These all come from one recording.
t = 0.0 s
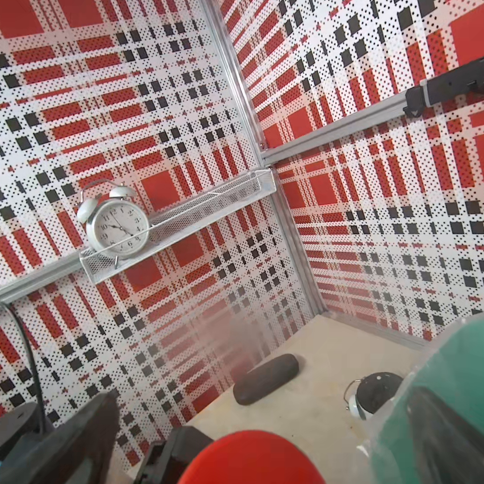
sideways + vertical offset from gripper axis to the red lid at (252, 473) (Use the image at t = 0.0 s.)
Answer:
0.3 centimetres left and 3.1 centimetres down
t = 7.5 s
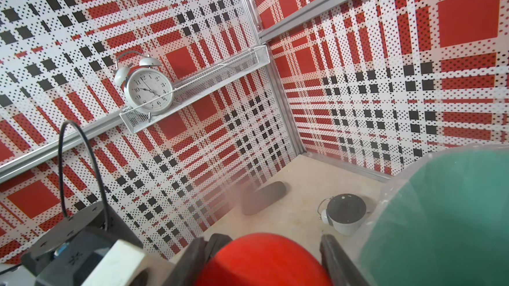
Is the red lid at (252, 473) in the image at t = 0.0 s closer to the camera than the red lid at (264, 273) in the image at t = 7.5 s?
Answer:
no
